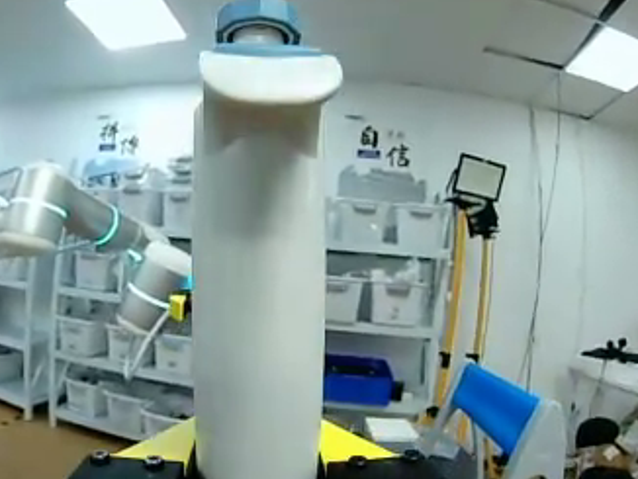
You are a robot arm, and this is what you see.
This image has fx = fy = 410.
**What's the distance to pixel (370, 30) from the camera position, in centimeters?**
around 224.7 cm

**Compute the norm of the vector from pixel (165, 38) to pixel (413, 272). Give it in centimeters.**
around 205.9 cm

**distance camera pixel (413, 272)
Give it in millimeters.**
around 1985 mm

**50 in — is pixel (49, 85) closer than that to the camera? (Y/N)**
N

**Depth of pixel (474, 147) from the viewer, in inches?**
around 109.7 in

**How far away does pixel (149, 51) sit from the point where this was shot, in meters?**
around 2.514 m

